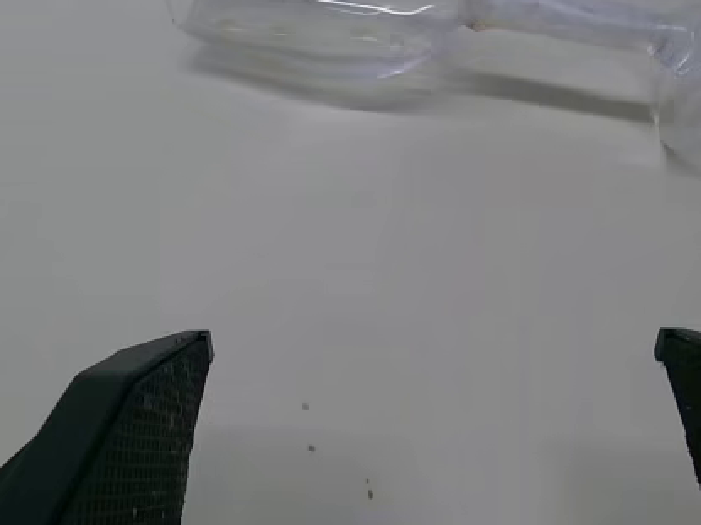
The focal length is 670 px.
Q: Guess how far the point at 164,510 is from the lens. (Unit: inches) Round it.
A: approximately 3 in
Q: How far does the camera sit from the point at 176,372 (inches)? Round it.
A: approximately 3 in
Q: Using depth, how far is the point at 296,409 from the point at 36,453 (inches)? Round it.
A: approximately 4 in
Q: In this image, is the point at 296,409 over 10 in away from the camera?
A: no
